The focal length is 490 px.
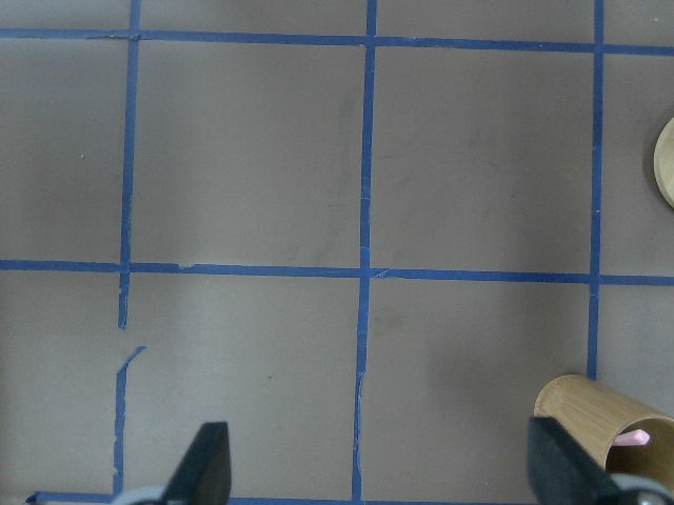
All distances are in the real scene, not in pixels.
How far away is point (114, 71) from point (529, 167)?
0.44 metres

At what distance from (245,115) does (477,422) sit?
39.8 cm

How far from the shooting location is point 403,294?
503mm

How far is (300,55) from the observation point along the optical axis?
50.1 centimetres

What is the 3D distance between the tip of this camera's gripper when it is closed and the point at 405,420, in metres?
0.37

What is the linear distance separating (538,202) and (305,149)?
247mm

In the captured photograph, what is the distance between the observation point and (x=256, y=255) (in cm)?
50.1

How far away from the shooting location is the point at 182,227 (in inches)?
19.70

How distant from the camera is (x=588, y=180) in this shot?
0.51 m

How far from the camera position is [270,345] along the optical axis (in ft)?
1.65

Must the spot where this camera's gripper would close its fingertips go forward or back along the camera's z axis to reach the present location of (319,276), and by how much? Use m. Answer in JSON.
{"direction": "forward", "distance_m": 0.343}

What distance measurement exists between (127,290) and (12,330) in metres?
0.13

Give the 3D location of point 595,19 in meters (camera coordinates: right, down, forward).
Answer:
(0.263, -0.240, 0.505)

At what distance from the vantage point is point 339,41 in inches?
19.76

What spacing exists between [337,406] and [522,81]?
1.272 ft

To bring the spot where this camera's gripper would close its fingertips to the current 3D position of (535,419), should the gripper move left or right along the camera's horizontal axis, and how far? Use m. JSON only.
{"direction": "right", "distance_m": 0.045}

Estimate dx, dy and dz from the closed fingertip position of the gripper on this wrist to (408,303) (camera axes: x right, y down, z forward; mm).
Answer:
(56, -4, 344)

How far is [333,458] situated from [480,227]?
28.3 centimetres

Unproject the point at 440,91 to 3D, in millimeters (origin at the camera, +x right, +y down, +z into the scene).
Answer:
(101, -164, 503)

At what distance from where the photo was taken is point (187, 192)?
1.642ft

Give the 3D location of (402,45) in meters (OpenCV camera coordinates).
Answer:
(0.062, -0.211, 0.503)

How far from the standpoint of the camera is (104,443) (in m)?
0.50
